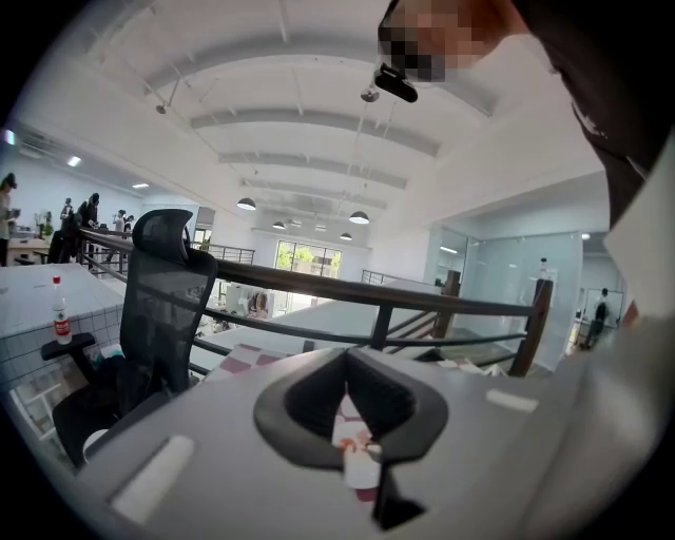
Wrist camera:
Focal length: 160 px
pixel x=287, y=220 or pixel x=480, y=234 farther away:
pixel x=287, y=220
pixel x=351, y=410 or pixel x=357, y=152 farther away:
pixel x=357, y=152
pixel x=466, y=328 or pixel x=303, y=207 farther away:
pixel x=303, y=207
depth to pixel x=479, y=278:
3.19 m
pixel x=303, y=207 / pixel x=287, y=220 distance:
0.74 m
